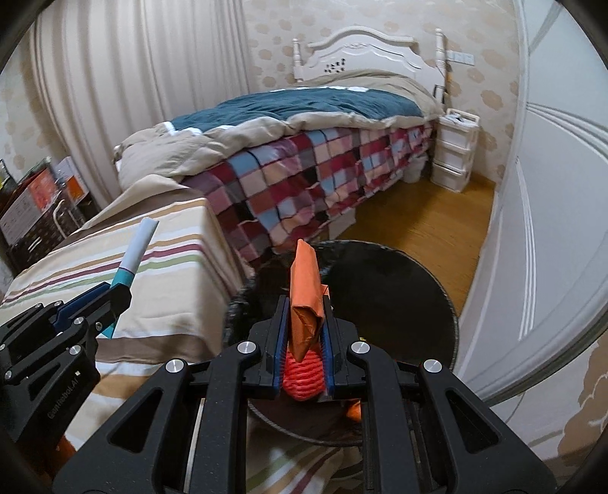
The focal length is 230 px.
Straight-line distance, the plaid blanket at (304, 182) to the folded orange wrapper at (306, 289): 25.0 inches.
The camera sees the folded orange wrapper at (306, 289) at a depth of 4.0 inches.
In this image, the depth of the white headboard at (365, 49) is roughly 57.6 inches.
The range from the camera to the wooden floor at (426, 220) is 49.3 inches.
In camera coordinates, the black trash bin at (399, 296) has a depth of 11.9 inches.
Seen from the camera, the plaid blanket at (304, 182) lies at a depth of 27.6 inches.
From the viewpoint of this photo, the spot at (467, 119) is 49.1 inches away.
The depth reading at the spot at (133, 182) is 17.6 inches.
